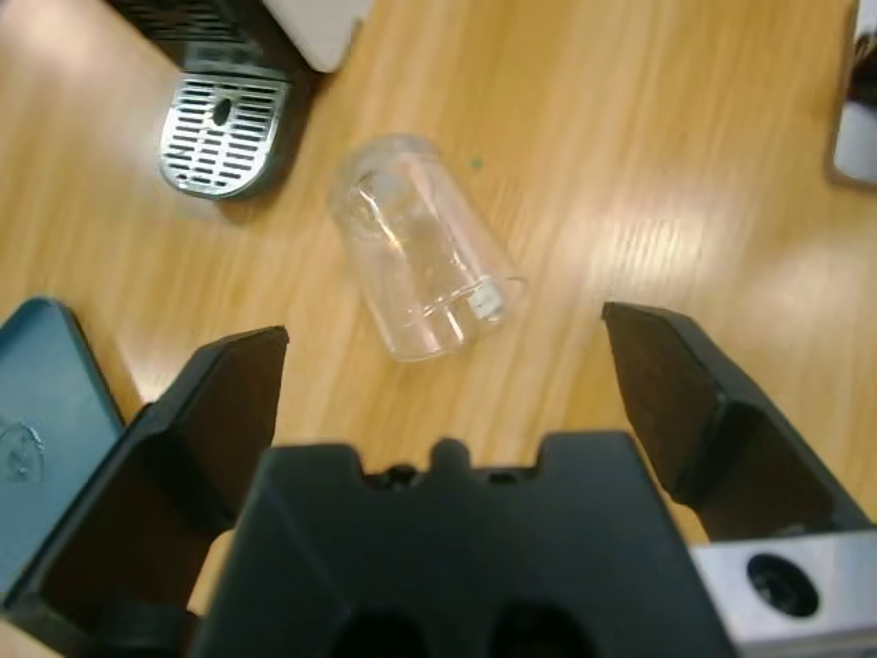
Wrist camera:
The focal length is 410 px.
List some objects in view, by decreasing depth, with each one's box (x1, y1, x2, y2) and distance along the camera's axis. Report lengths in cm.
1. blue plastic tray: [0, 297, 123, 592]; 28.6 cm
2. black coffee machine: [108, 0, 369, 199]; 23.5 cm

